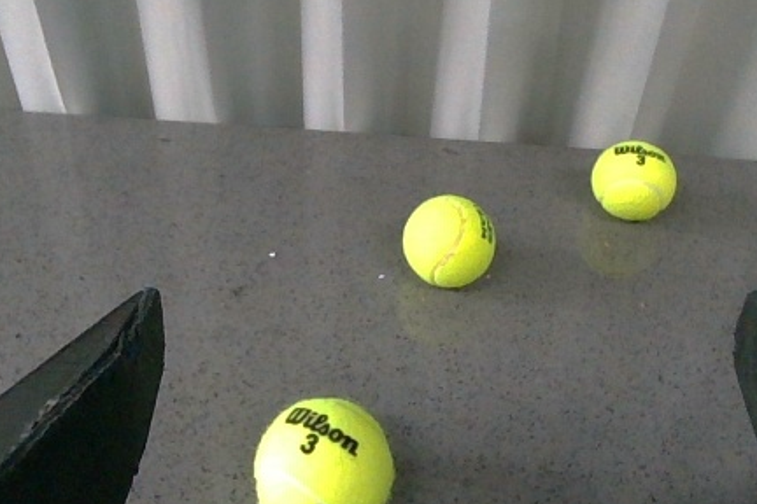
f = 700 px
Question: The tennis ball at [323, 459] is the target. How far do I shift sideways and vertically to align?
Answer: Left: 3.5 cm, down: 20.7 cm.

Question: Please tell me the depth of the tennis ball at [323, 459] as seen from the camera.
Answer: 32.3 cm.

